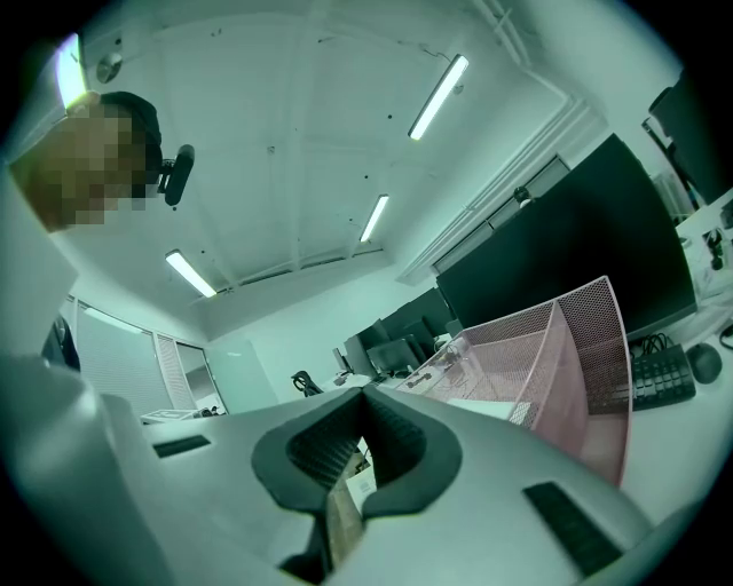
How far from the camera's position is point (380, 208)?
2651 millimetres

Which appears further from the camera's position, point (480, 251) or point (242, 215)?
point (242, 215)

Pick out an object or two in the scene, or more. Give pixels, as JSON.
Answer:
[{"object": "organizer", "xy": [574, 343]}]

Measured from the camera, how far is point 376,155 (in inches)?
87.59

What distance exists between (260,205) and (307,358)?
267.4cm

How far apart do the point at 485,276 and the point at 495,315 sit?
0.093m

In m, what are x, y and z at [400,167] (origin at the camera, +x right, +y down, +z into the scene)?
(0.559, -2.169, 2.545)

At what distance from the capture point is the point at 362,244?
427.6cm

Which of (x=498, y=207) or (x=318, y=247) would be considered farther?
(x=318, y=247)

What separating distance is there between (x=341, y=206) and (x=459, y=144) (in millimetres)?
2318

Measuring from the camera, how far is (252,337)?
9.336 ft

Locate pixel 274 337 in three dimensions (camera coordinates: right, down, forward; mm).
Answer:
(-1749, 800, 2978)

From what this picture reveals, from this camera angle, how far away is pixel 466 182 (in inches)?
93.19

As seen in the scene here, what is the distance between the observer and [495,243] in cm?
30.3

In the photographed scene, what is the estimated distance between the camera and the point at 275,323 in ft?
10.124

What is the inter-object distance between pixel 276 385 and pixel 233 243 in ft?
8.337

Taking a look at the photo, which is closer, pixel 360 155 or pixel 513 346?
pixel 513 346

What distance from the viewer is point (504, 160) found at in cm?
174.8
